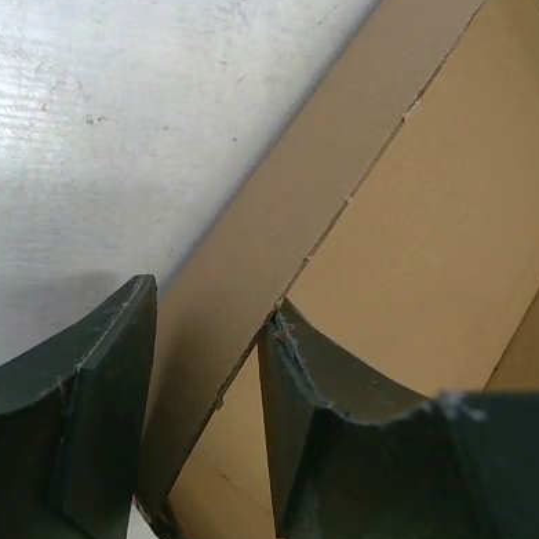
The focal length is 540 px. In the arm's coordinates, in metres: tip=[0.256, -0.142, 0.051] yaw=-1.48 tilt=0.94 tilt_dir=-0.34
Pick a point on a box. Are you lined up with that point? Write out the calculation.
Box: pixel (456, 214)
Going straight down, the gripper lands at: (205, 293)
Offset right in the image ≈ 0.142 m
Offset up in the image ≈ 0.019 m
Image right, in the arm's axes = (cos(yaw), sin(yaw)) = (cos(-1.48), sin(-1.48)) = (0.091, -0.996)
Image up, in the arm's axes = (-sin(yaw), cos(yaw)) = (0.996, 0.091)
Move = offset right × image right + offset up × image up = 0.142 × (0.091, -0.996) + 0.019 × (0.996, 0.091) = (0.032, -0.140) m
Target = tip + move = (0.256, -0.142) + (0.032, -0.140) = (0.288, -0.282) m
Length of the move = √(0.032² + (-0.140)²) = 0.144 m
Lined up (within 0.02 m)? 0.144 ≥ 0.02, so no
